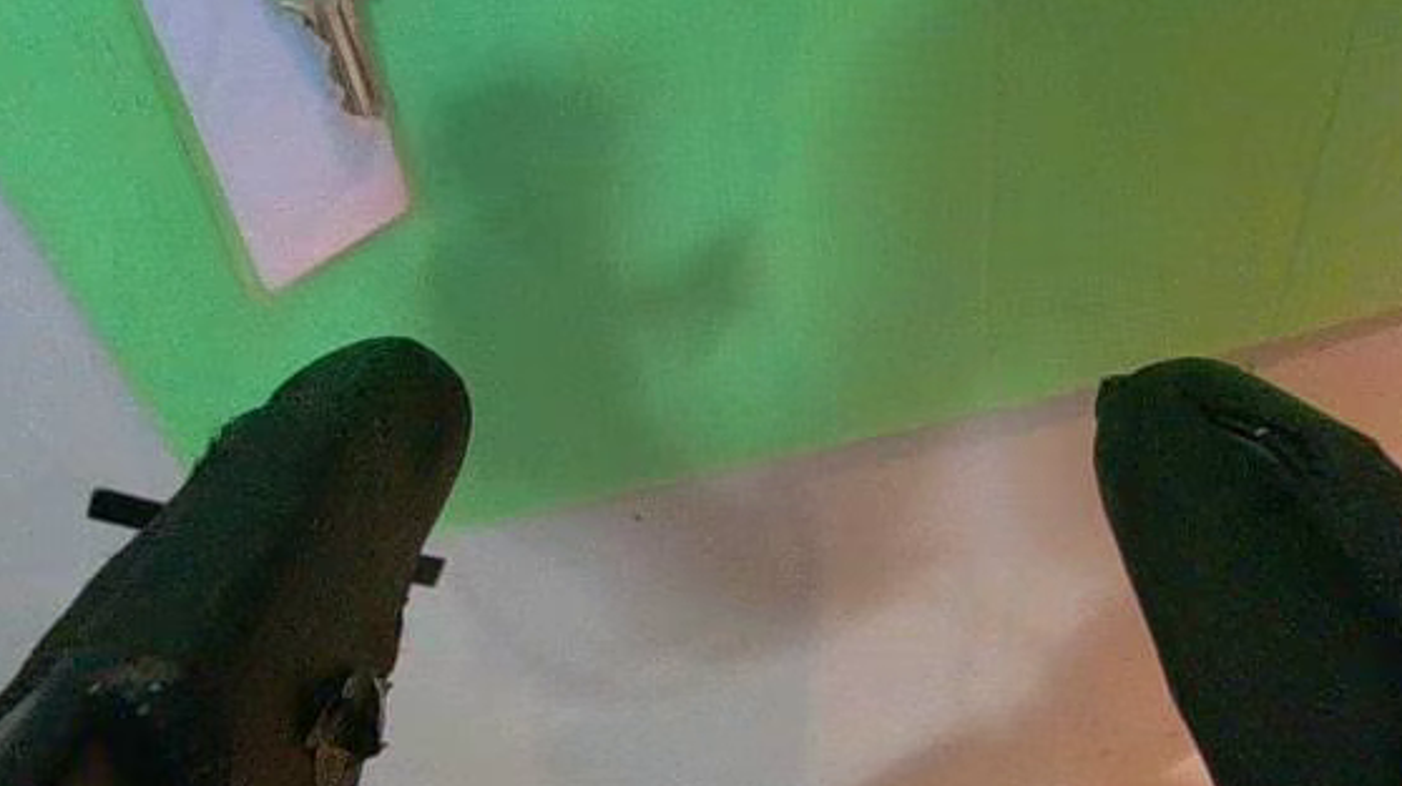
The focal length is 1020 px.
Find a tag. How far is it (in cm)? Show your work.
Location: (310, 177)
Edges: (202, 138), (333, 82)
Apparent size = sqrt((333 - 202)^2 + (138 - 82)^2) = 142 px
Physical size: about 3.4 cm
Depth = focal length * physical size / apparent size = 1020 * 3.4 / 142 = 24.4 cm
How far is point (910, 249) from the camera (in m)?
0.341
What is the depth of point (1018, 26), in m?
0.297
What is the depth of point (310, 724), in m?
0.068
